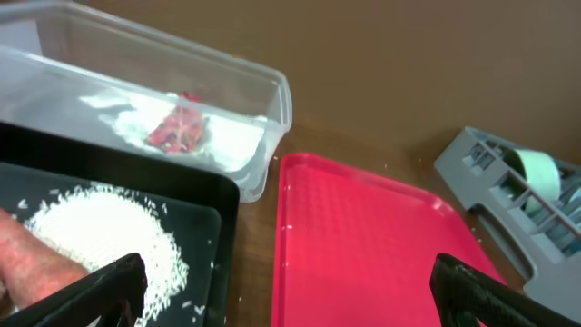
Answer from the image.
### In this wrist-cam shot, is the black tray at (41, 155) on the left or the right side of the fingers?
Should be left.

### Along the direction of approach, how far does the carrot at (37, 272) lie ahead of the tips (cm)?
6.2 centimeters in the pointing direction.

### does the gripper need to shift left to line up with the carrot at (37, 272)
Yes

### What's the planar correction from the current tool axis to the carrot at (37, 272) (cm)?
Move 15.7 centimeters left and 6.8 centimeters down.

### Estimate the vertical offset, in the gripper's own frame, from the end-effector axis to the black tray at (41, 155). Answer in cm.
You'd move 4.1 centimeters down.

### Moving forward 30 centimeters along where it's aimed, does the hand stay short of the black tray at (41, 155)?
No

